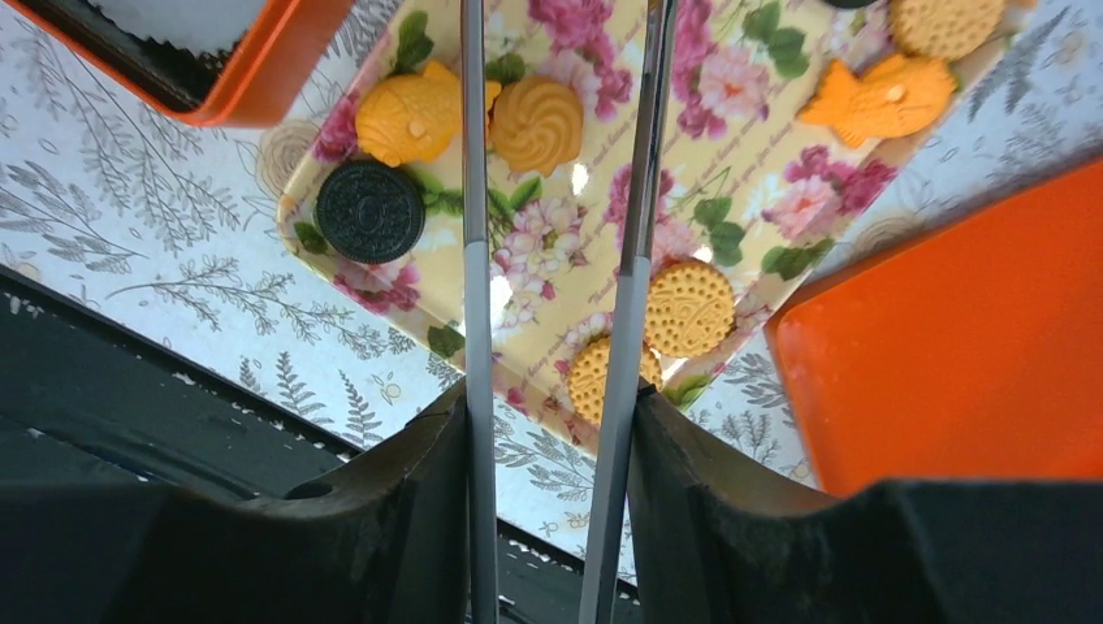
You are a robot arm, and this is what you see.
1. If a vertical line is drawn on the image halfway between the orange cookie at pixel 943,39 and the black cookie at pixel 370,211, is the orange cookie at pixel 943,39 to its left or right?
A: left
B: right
B
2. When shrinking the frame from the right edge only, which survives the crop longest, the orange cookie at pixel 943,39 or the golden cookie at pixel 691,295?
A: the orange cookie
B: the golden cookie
B
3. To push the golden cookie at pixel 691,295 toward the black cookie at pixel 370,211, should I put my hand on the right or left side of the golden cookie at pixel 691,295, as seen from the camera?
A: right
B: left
A
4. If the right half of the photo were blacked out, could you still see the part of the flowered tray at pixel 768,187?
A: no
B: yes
A
